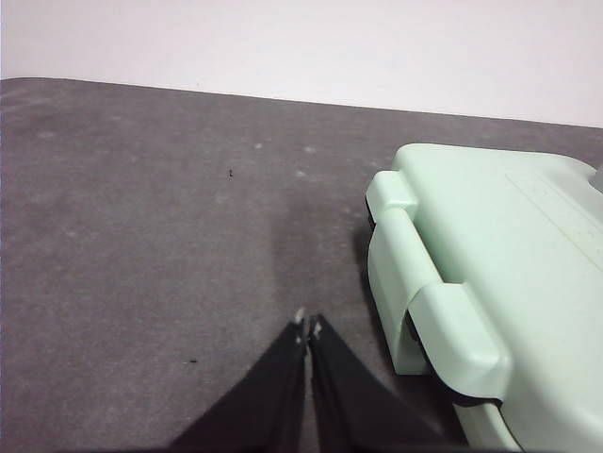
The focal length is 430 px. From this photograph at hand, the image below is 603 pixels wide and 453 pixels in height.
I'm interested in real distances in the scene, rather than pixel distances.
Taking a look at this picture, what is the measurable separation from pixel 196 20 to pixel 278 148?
254 millimetres

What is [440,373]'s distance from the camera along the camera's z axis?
0.184 m

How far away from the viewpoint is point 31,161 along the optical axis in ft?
1.379

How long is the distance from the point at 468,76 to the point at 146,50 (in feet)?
1.651

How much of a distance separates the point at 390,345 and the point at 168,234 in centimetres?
19.8

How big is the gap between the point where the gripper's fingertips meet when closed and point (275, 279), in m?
0.195

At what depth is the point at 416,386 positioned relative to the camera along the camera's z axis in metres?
0.252

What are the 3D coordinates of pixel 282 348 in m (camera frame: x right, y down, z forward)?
(-0.006, 0.028, 0.098)

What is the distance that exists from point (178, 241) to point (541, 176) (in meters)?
0.279

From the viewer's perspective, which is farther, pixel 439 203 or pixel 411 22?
pixel 411 22

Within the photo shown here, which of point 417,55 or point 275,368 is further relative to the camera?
point 417,55

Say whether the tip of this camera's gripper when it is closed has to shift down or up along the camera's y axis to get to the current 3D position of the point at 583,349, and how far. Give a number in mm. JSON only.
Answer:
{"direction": "down", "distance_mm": 19}

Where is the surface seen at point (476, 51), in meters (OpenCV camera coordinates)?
(0.265, -0.277, 0.679)

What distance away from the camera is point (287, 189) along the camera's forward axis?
43.7cm

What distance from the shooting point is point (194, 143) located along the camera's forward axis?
1.649 feet

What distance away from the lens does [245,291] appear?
0.993ft

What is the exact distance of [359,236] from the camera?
379mm

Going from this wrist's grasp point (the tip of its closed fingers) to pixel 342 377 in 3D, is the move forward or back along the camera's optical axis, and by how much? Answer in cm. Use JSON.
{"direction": "back", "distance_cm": 3.9}

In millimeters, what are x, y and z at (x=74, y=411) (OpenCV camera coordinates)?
(-117, 92, 215)

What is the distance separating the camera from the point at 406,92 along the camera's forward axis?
0.706 m

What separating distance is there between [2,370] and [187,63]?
52.7cm

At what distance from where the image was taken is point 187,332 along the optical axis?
26.5 centimetres

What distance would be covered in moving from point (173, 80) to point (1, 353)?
20.25 inches

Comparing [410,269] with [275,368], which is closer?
[275,368]

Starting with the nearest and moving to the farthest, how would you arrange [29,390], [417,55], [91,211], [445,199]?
1. [29,390]
2. [445,199]
3. [91,211]
4. [417,55]

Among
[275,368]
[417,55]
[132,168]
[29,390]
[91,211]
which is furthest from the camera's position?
[417,55]

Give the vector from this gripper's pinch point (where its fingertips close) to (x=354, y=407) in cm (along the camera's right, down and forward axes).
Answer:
(0.7, 0.2, -4.8)
